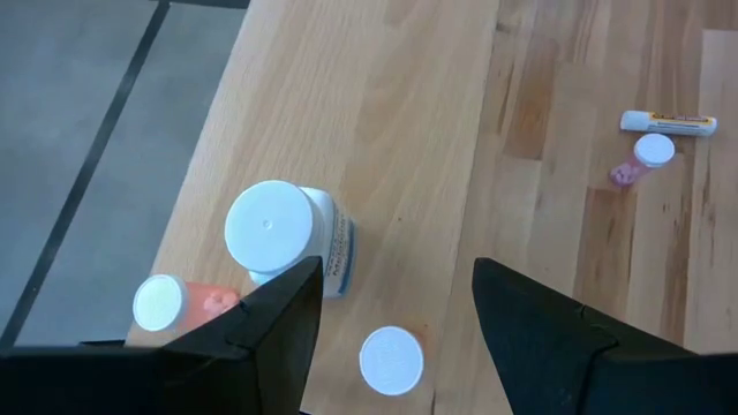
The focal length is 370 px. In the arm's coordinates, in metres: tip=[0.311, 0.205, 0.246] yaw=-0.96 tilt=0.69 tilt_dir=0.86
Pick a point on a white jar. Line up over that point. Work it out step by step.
White jar: pixel (288, 225)
Where the gripper would land: (428, 304)
Offset right in the picture ≈ -0.050 m
Offset up in the picture ≈ 0.025 m
Picture right, in the arm's axes = (cos(yaw), sin(yaw)) = (cos(-0.96), sin(-0.96)) = (0.574, -0.819)
Picture up, in the arm's axes = (-sin(yaw), cos(yaw)) = (0.819, 0.574)
Move = offset right · picture right + offset up · picture up = -0.050 · (0.574, -0.819) + 0.025 · (0.819, 0.574) = (-0.008, 0.055) m
Goal = tip + move = (0.311, 0.205) + (-0.008, 0.055) = (0.303, 0.260) m
Length of the move = √((-0.008)² + 0.055²) = 0.056 m
Lined up to begin with (within 0.02 m)? 0.056 ≥ 0.02, so no
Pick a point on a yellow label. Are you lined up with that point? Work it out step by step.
Yellow label: pixel (657, 117)
Where the gripper would land: (428, 304)
Offset right in the picture ≈ 0.215 m
Offset up in the picture ≈ 0.178 m
Picture right, in the arm's axes = (cos(yaw), sin(yaw)) = (cos(-0.96), sin(-0.96)) = (0.574, -0.819)
Picture up, in the arm's axes = (-sin(yaw), cos(yaw)) = (0.819, 0.574)
Move = offset right · picture right + offset up · picture up = 0.215 · (0.574, -0.819) + 0.178 · (0.819, 0.574) = (0.269, -0.074) m
Goal = tip + move = (0.311, 0.205) + (0.269, -0.074) = (0.580, 0.131) m
Length of the move = √(0.269² + (-0.074)²) = 0.279 m
Lined up (within 0.02 m)? 0.279 ≥ 0.02, so no
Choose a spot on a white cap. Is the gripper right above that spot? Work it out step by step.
White cap: pixel (390, 355)
Where the gripper would land: (428, 304)
Offset right in the picture ≈ -0.013 m
Offset up in the picture ≈ -0.025 m
Picture right, in the arm's axes = (cos(yaw), sin(yaw)) = (cos(-0.96), sin(-0.96)) = (0.574, -0.819)
Picture up, in the arm's axes = (-sin(yaw), cos(yaw)) = (0.819, 0.574)
Move = offset right · picture right + offset up · picture up = -0.013 · (0.574, -0.819) + (-0.025) · (0.819, 0.574) = (-0.028, -0.004) m
Goal = tip + move = (0.311, 0.205) + (-0.028, -0.004) = (0.283, 0.201) m
Length of the move = √((-0.028)² + (-0.004)²) = 0.028 m
Lined up (within 0.02 m)? 0.028 ≥ 0.02, so no
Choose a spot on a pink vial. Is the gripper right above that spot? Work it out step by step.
Pink vial: pixel (654, 150)
Where the gripper would land: (428, 304)
Offset right in the picture ≈ 0.180 m
Offset up in the picture ≈ 0.123 m
Picture right, in the arm's axes = (cos(yaw), sin(yaw)) = (cos(-0.96), sin(-0.96)) = (0.574, -0.819)
Picture up, in the arm's axes = (-sin(yaw), cos(yaw)) = (0.819, 0.574)
Move = offset right · picture right + offset up · picture up = 0.180 · (0.574, -0.819) + 0.123 · (0.819, 0.574) = (0.204, -0.077) m
Goal = tip + move = (0.311, 0.205) + (0.204, -0.077) = (0.515, 0.128) m
Length of the move = √(0.204² + (-0.077)²) = 0.218 m
Lined up (within 0.02 m)? 0.218 ≥ 0.02, so no
